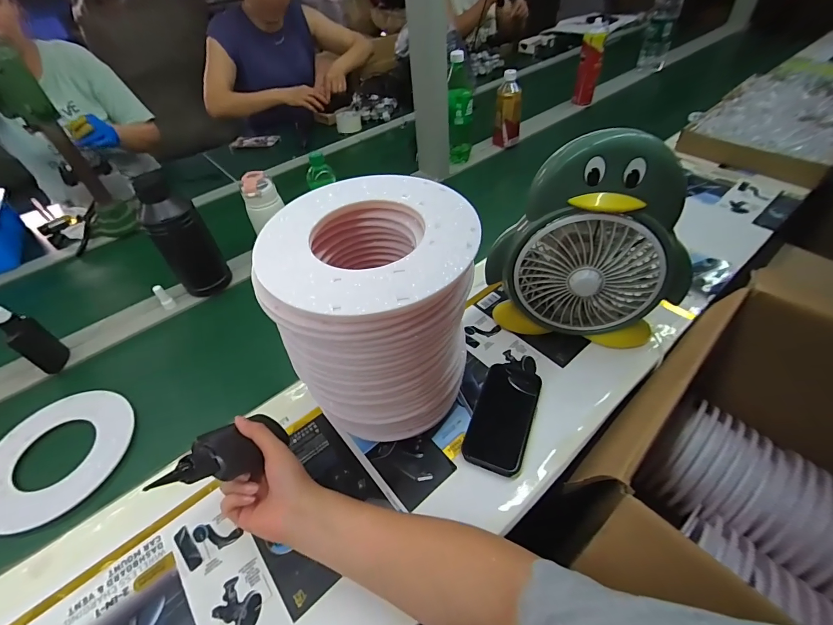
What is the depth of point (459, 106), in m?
0.94
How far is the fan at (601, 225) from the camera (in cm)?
51.2
